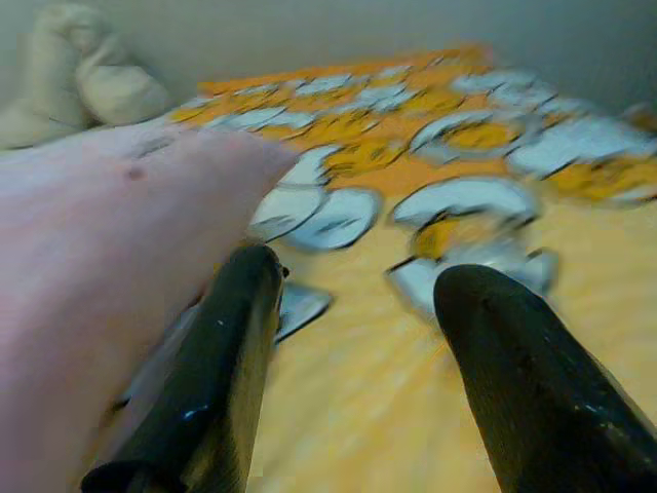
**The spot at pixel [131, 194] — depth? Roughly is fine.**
It's roughly 25 cm from the lens.

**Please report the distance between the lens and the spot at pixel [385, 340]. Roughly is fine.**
29 cm from the camera.

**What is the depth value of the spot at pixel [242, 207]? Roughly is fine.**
Approximately 34 cm.

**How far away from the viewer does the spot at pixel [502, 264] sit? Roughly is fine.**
Depth: 33 cm.

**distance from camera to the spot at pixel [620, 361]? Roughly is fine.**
Roughly 24 cm from the viewpoint.

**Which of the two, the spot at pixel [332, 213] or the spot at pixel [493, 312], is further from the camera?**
That would be the spot at pixel [332, 213].

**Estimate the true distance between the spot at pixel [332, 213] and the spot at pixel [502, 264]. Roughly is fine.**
My estimate is 20 cm.

